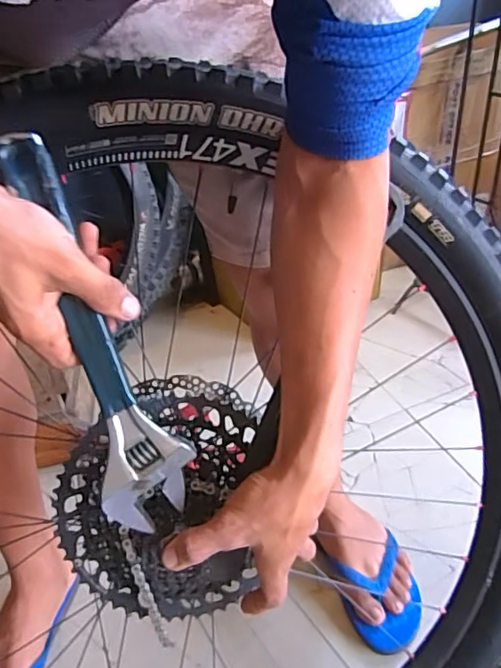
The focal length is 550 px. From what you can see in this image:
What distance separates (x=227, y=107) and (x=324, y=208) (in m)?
0.131

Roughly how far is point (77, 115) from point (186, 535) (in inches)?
12.87

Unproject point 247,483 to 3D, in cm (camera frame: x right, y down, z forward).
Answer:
(-0.2, 10.7, 38.9)

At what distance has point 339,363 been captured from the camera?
0.380 meters

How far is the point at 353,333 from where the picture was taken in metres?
0.381

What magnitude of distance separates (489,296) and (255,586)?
33.3 cm

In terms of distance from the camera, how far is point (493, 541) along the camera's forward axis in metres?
0.525

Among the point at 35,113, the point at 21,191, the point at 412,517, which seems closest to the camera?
the point at 21,191

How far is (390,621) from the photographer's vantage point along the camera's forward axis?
2.280 ft

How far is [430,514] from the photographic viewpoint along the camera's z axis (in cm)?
82.5

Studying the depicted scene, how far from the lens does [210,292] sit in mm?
1361

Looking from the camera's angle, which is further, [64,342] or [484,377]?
[484,377]

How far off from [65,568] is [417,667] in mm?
473

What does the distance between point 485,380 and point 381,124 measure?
10.84 inches

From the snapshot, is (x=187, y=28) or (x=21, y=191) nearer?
(x=21, y=191)

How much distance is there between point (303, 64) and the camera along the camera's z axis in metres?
0.313

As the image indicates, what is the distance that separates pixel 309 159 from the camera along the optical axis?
14.72 inches

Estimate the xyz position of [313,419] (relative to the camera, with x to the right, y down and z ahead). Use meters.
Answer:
(0.043, 0.059, 0.373)

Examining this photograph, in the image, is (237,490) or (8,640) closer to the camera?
(237,490)

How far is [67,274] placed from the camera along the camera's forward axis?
353 mm

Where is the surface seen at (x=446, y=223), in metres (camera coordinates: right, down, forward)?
(0.166, -0.093, 0.461)

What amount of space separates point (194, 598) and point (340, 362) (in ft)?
0.853

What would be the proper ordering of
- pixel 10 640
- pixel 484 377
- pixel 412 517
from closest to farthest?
1. pixel 484 377
2. pixel 10 640
3. pixel 412 517
